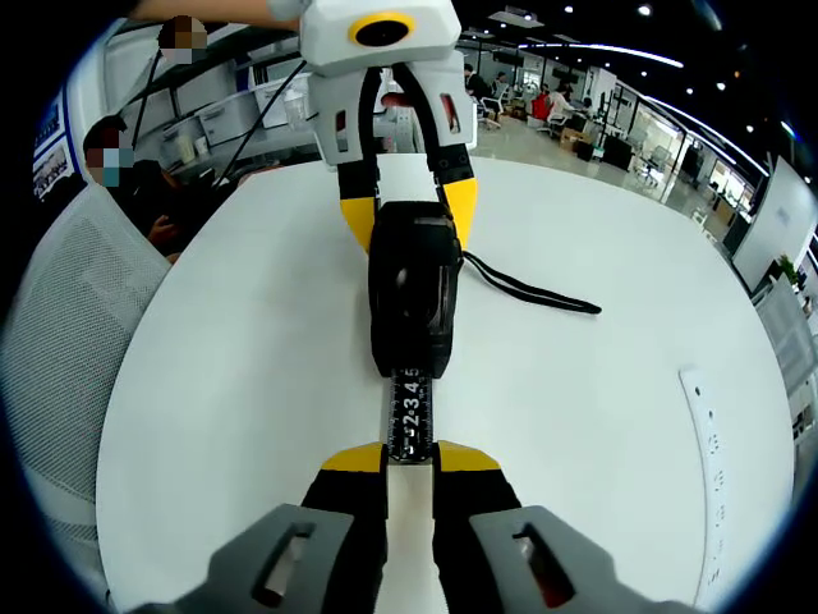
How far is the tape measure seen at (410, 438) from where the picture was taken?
About 12.2 cm.

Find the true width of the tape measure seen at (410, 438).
About 2.1 cm.

